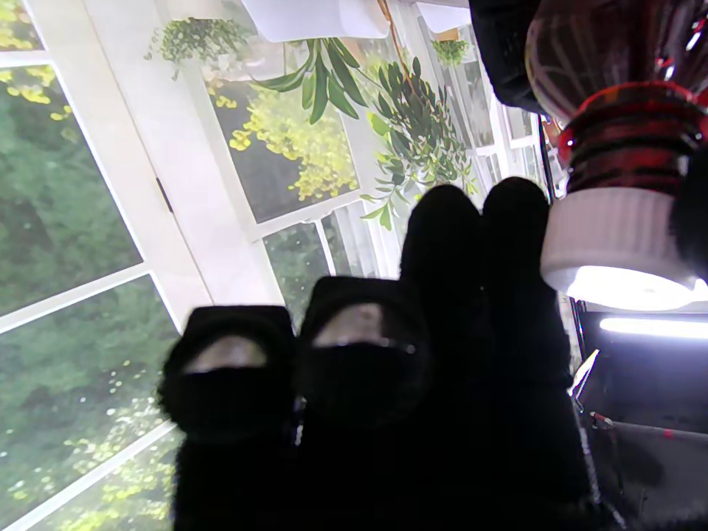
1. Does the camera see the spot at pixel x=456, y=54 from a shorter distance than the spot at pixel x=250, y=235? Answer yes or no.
No.
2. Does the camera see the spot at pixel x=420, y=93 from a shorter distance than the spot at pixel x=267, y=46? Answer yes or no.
No.
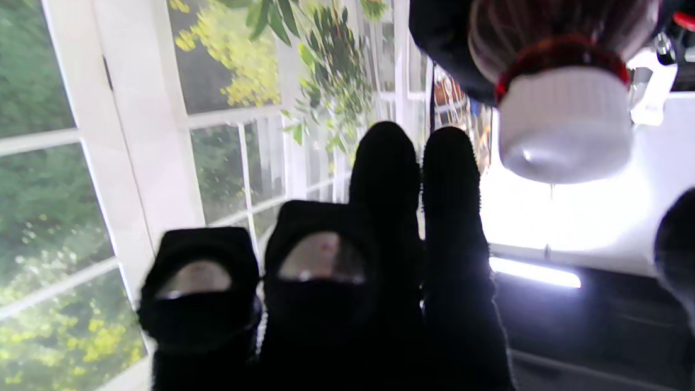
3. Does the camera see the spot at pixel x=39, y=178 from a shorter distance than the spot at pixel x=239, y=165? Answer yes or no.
Yes.
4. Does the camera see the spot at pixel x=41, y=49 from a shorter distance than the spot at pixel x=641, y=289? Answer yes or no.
Yes.
